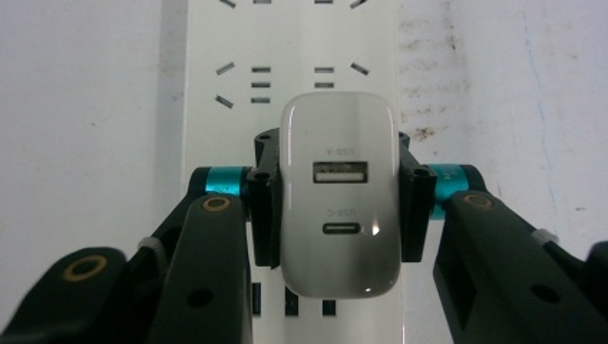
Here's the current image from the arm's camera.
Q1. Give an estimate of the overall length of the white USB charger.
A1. 60 millimetres

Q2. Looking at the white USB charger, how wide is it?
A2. 34 millimetres

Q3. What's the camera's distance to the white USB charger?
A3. 89 millimetres

